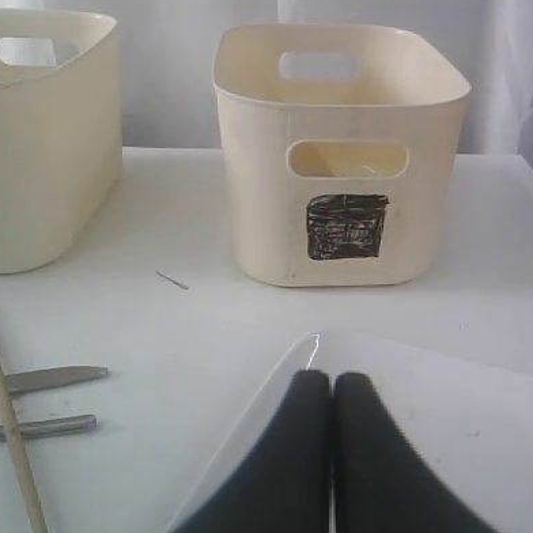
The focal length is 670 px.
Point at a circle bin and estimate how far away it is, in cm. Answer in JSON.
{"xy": [339, 162], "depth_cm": 62.9}
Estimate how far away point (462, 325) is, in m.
0.43
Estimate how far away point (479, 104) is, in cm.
71.7
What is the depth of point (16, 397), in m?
0.36
